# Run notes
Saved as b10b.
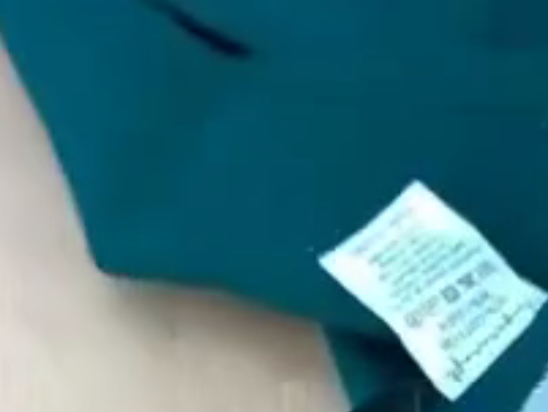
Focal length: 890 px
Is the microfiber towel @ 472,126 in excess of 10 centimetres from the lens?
Yes
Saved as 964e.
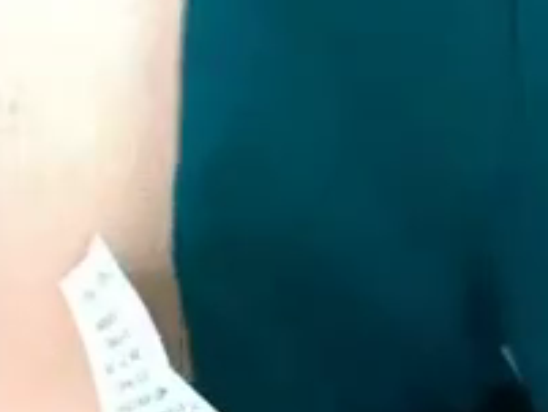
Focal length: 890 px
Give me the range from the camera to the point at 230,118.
Looking through the camera, the point at 230,118 is about 10.9 centimetres away.
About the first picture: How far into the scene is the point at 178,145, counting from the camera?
Relative to the camera, the point at 178,145 sits at a depth of 21.2 centimetres.
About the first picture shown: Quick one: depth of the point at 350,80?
The point at 350,80 lies at roughly 21.3 centimetres from the camera.
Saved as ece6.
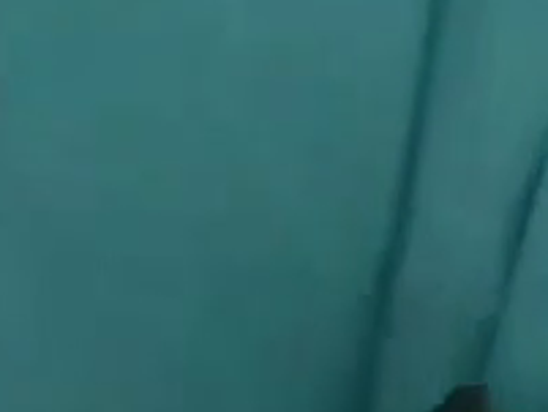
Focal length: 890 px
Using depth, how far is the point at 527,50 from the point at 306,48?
The point at 527,50 and the point at 306,48 are 3.1 centimetres apart.
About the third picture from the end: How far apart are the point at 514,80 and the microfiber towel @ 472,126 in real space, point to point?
The actual distance between the point at 514,80 and the microfiber towel @ 472,126 is close to 1.6 centimetres.
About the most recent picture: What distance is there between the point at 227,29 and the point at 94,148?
A string stretched from the point at 227,29 to the point at 94,148 would measure 2.3 centimetres.
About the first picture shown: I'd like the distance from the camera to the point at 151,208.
The depth of the point at 151,208 is 20.4 centimetres.
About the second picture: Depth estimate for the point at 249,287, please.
The distance between the camera and the point at 249,287 comes out to 11.0 centimetres.
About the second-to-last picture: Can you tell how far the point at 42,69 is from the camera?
The estimated depth of the point at 42,69 from the camera is 11.9 centimetres.
